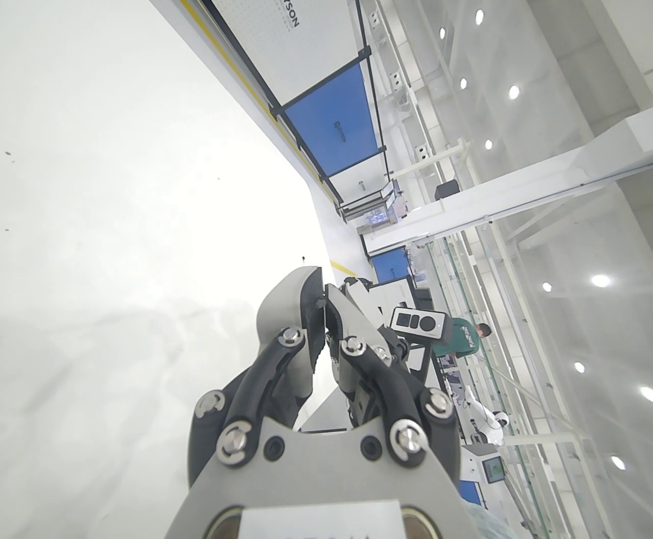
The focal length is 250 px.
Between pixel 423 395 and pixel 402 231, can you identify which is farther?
pixel 402 231

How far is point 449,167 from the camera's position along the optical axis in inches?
161.30

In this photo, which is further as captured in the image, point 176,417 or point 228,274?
point 228,274

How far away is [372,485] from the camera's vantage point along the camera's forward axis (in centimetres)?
5.2

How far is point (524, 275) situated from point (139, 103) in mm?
5029

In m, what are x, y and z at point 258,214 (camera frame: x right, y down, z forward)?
(-0.111, -0.120, 0.393)

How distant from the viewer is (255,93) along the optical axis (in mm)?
2025

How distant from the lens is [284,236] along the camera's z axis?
0.47m

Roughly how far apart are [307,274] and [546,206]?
4.46m

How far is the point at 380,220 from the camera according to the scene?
396.2 cm

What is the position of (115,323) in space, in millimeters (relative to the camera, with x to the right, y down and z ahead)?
(-148, 28, 162)

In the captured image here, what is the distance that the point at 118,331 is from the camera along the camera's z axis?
0.533 ft

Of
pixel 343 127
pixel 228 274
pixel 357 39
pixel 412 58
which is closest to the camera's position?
pixel 228 274

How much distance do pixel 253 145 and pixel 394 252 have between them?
12.257ft

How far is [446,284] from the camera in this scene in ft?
14.95

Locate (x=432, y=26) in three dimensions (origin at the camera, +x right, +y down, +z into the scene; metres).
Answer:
(1.824, -4.315, 3.723)

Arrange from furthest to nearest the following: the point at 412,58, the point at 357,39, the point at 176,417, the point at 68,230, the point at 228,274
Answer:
the point at 412,58
the point at 357,39
the point at 228,274
the point at 176,417
the point at 68,230

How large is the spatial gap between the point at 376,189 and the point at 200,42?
2.73 m

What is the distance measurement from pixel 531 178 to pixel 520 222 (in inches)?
42.30

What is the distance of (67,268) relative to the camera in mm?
145

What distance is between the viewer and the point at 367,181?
3437 millimetres

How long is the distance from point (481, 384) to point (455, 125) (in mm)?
4892
